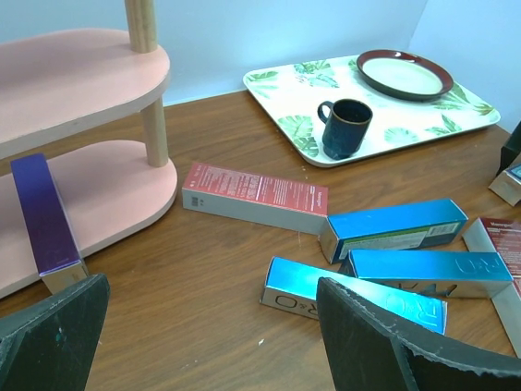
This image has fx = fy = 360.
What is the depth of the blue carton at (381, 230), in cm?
47.5
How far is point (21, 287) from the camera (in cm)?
39.9
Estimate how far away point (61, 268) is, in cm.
35.1
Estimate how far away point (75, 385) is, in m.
0.116
